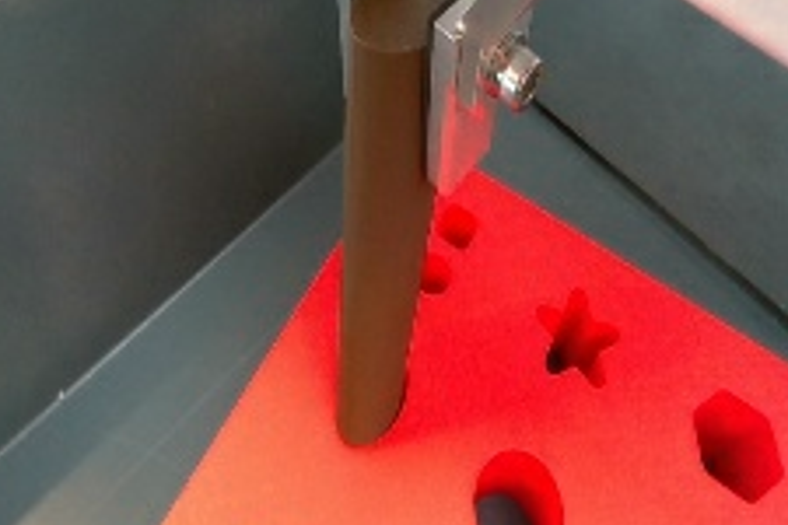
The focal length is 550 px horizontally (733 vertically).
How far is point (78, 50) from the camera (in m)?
0.246
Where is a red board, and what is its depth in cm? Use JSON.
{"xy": [681, 484], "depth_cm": 21.9}
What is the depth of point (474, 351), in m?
0.246
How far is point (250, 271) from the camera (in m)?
0.325
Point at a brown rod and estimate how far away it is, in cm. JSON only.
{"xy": [386, 197], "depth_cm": 13.6}
